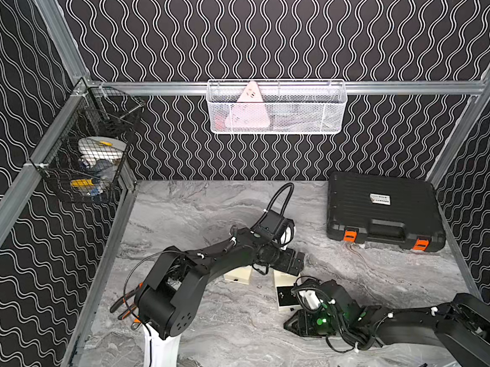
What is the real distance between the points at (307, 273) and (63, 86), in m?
0.890
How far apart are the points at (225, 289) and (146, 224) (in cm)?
38.6
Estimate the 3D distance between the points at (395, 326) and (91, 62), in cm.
103.6
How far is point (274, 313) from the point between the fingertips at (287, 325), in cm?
5.5
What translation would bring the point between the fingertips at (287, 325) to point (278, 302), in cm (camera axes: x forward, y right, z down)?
2.9, -2.3, -5.7
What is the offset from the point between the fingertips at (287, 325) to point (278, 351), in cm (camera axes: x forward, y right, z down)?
-2.7, -2.6, 5.8
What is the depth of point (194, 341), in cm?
86.0
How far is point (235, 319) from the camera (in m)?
0.898
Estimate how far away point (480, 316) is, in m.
0.484
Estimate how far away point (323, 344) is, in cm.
85.2
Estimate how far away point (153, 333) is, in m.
0.543
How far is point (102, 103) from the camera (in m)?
0.999
